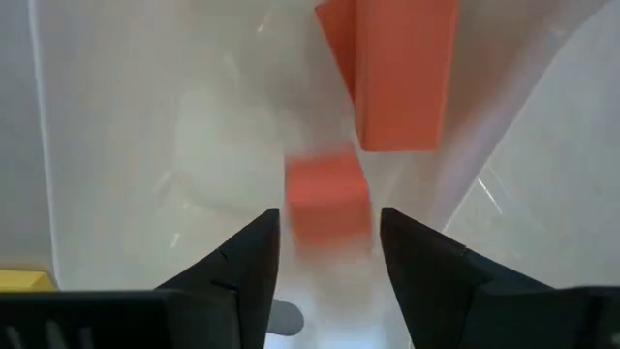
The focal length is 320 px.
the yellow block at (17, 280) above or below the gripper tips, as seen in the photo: Below.
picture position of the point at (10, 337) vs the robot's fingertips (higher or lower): Lower.
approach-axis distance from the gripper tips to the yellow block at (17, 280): 9 cm.
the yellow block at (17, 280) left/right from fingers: Left by 22 cm.
